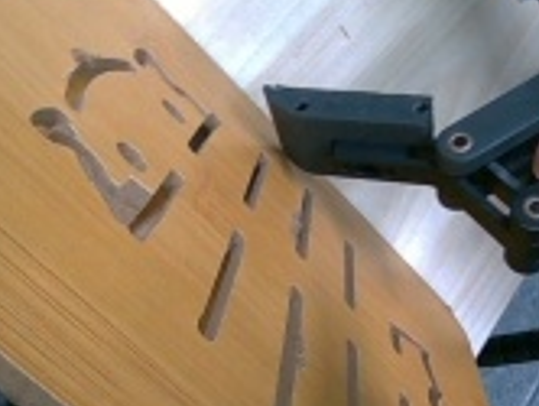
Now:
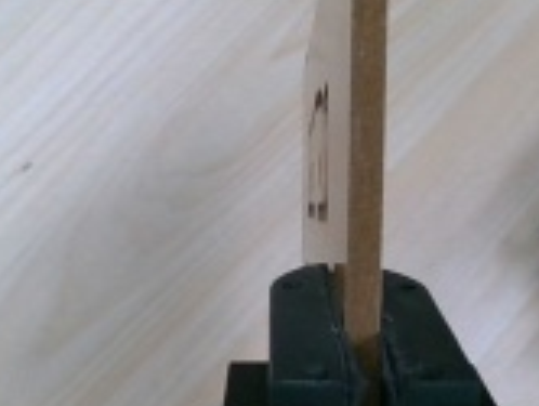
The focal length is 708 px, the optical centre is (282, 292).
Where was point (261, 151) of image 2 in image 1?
out of view
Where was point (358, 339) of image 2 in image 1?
moved
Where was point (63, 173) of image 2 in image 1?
out of view
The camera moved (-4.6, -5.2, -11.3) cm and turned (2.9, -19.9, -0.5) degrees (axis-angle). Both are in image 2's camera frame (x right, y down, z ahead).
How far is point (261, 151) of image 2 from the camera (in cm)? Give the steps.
Same point in image 1: out of view, so can't triangulate
Depth ≈ 30.0 cm
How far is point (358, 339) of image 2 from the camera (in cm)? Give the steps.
Same point in image 1: it moved, so can't triangulate
Depth ≈ 8.7 cm
